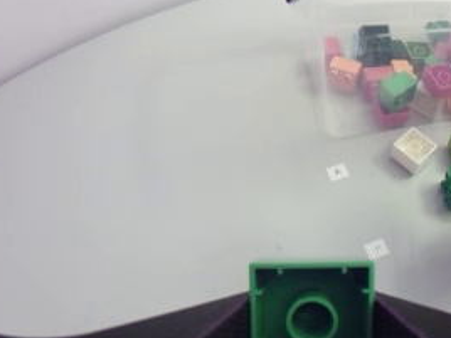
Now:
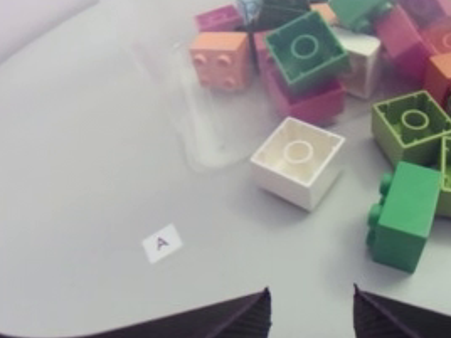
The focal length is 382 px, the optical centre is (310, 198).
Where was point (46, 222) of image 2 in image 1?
[257, 145]
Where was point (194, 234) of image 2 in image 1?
[355, 172]
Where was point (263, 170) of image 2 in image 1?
[397, 150]
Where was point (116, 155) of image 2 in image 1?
[306, 116]
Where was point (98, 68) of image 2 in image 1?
[280, 47]
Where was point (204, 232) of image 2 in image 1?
[360, 172]
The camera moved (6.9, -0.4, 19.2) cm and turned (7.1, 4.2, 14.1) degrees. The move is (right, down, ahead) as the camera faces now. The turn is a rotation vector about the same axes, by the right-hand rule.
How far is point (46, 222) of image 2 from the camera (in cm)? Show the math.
Match in image 1: (257, 145)
Lens distortion: too large to triangulate
Depth by eye ≈ 18.7 cm
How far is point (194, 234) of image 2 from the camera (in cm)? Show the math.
Match in image 1: (355, 172)
Lens distortion: small
Without the rotation = (355, 172) rotated by (-7.1, -4.2, -14.1) degrees = (325, 212)
Shift in x = 325 − 194 = 131 px
Pixels from centre = 325 − 310 = 15 px
Depth = (focal length × move right − pixels from centre × move ahead) / shift = (382 × 6.9 − 15 × 19.2) / 131 = (2635.8 − 288) / 131 = 2347.8 / 131 = 17.9 cm
